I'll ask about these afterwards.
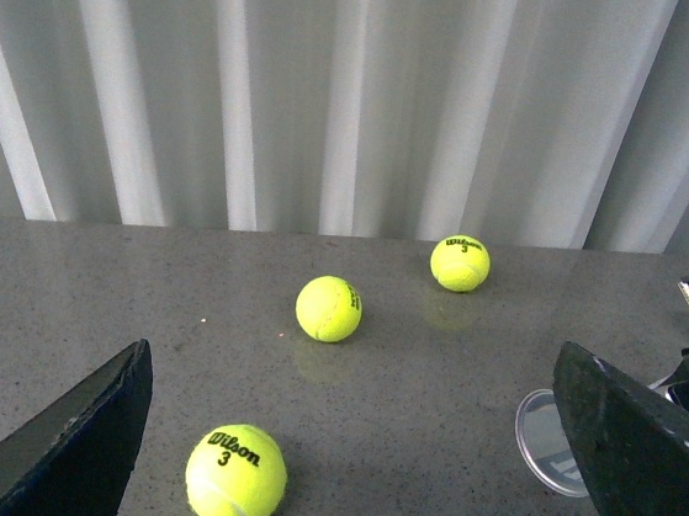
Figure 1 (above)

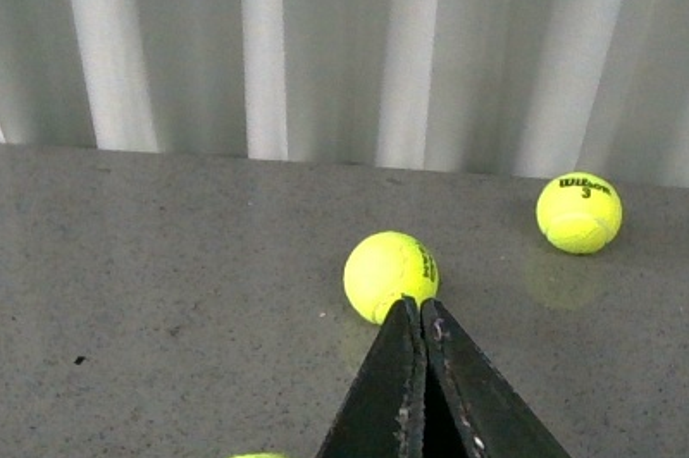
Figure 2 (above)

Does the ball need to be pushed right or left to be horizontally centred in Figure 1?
Right
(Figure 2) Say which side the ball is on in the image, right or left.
Right
